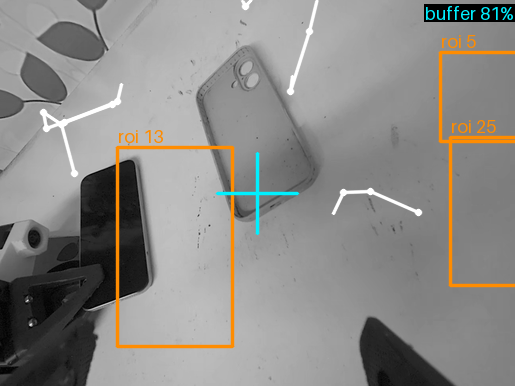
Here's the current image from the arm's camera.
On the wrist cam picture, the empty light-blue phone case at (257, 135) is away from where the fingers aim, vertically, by 0.6 inches up.
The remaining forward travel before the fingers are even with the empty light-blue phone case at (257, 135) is 6.5 inches.
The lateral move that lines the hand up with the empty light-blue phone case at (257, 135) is 1.2 inches to the right.
